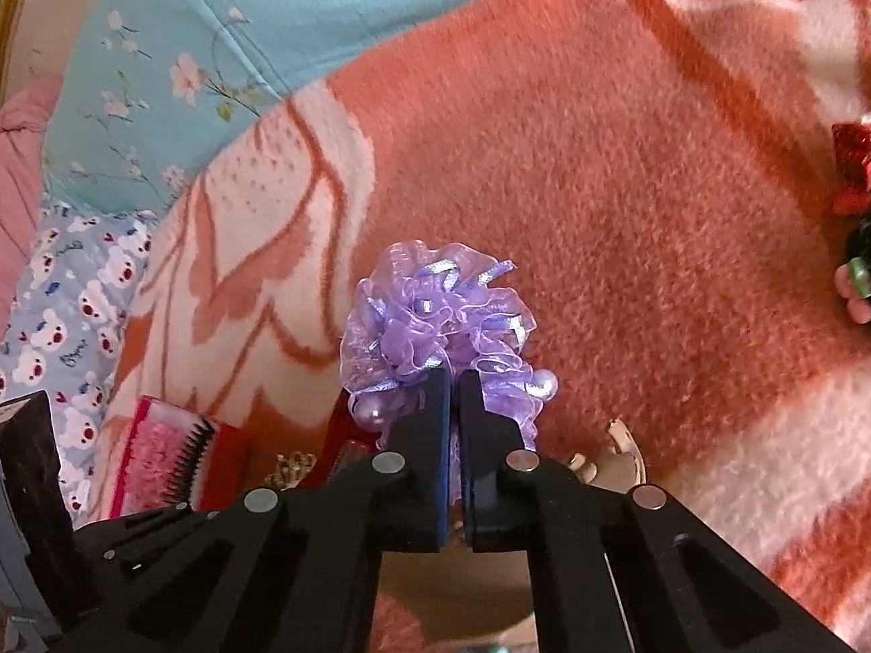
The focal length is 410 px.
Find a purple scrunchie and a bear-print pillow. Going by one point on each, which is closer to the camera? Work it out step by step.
Purple scrunchie: at (426, 311), depth ≈ 13.6 cm
Bear-print pillow: at (99, 247), depth ≈ 51.6 cm
Depths: 13.6 < 51.6
Answer: purple scrunchie
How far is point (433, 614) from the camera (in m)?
0.103
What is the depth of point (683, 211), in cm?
14.7
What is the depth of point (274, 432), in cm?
26.2
